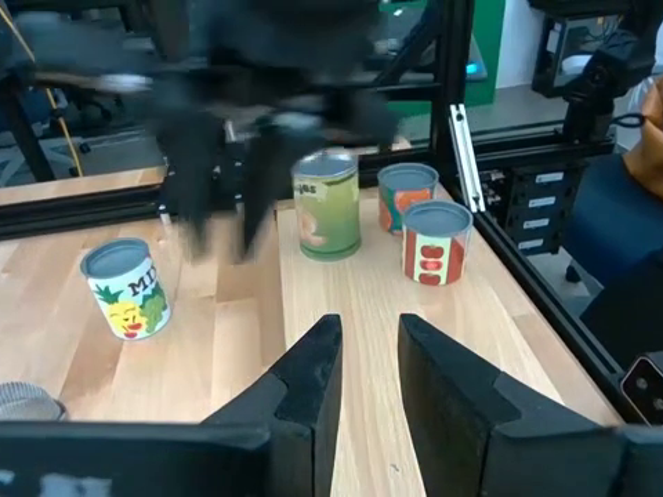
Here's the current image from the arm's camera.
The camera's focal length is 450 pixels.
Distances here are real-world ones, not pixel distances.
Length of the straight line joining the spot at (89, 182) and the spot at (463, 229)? I get 0.643 metres.
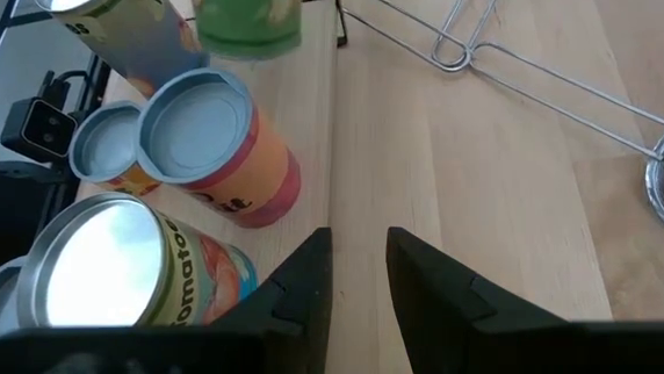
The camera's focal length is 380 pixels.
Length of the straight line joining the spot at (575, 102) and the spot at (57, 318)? I get 0.336 metres.
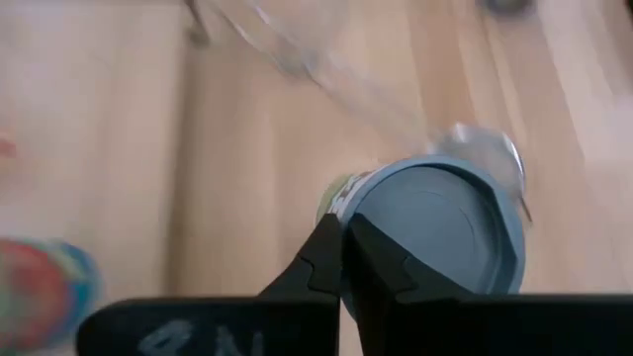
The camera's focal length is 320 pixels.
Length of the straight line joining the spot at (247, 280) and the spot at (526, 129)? I get 0.285 metres.
